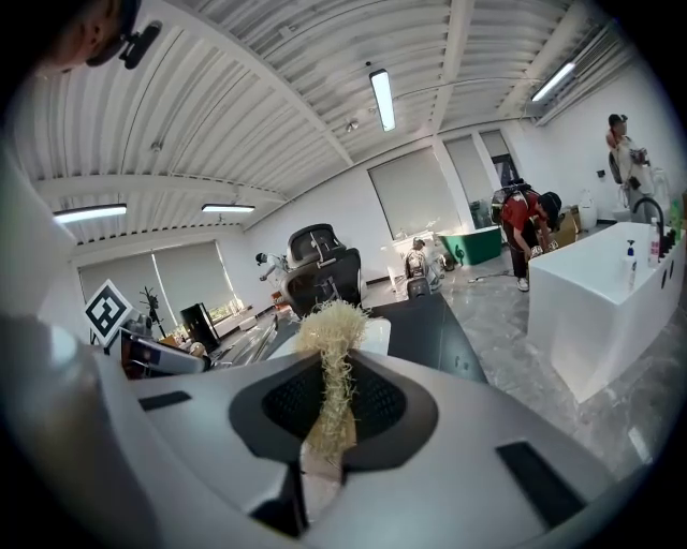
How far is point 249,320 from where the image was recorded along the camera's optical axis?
3.385m

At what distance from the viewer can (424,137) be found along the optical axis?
263.0 centimetres

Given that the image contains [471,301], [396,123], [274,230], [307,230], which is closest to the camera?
[307,230]

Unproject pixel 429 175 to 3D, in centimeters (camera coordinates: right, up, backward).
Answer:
(184.6, 201.5, -287.2)

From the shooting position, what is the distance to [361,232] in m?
3.508

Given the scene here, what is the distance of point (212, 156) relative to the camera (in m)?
1.539

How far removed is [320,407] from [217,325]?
4347 millimetres

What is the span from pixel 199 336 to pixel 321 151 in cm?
434.4

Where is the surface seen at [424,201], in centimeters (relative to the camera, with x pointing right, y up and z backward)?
(173.5, 147.4, -304.2)

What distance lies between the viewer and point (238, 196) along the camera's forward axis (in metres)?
2.619

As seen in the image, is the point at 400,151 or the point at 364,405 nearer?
the point at 364,405

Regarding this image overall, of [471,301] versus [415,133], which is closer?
[471,301]

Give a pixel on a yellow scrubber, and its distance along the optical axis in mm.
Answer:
[334,342], 86 mm

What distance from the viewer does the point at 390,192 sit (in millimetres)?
3183

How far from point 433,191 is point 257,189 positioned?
369.8 centimetres

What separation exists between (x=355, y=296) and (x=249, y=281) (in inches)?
168.00

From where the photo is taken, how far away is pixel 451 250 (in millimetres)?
2672

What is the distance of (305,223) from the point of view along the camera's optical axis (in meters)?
3.783
